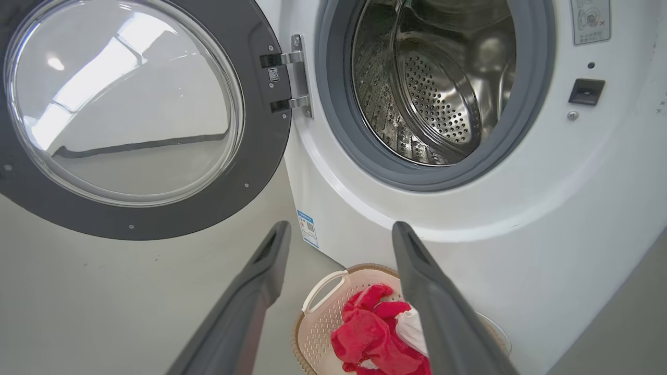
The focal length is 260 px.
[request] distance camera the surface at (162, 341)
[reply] It's about 24 in away.
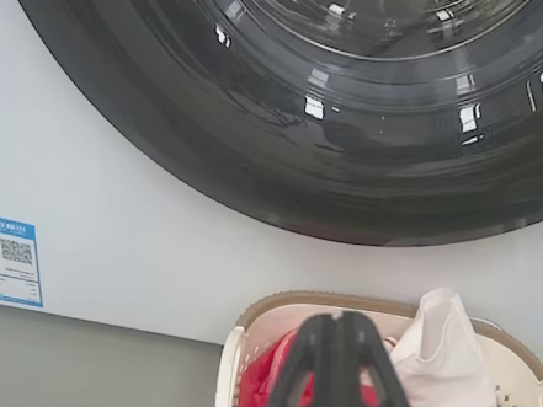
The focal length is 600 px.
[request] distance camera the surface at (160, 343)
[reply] It's about 26 in away.
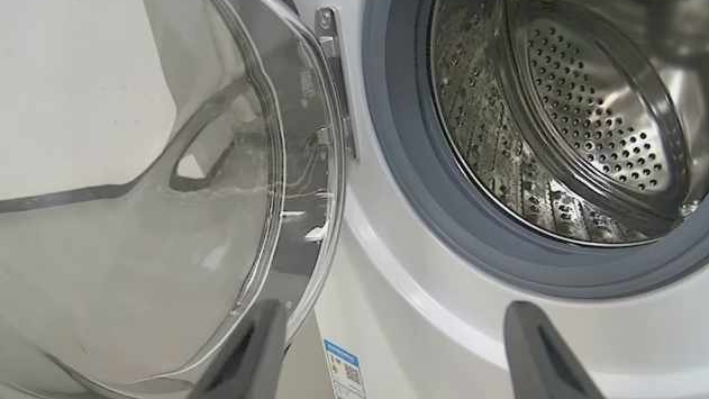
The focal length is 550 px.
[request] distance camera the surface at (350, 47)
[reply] It's about 21 in away.
